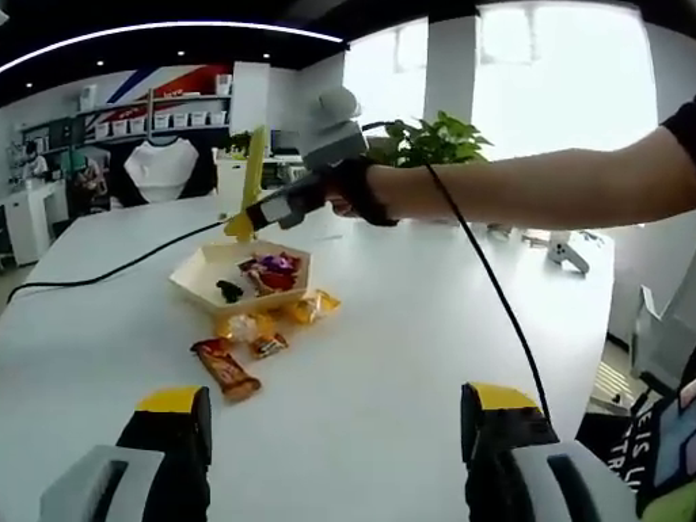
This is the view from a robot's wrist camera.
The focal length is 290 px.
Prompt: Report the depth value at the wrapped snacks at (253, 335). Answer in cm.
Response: Roughly 28.3 centimeters from the viewpoint.

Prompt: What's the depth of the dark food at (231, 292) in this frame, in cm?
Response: Maybe 34.6 centimeters.

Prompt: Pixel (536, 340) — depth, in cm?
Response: I'd say 31.9 centimeters.

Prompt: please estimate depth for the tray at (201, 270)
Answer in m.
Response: 0.406 meters.

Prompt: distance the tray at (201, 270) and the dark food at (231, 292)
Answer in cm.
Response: About 10.2 centimeters.

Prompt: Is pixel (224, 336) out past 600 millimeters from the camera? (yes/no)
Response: No

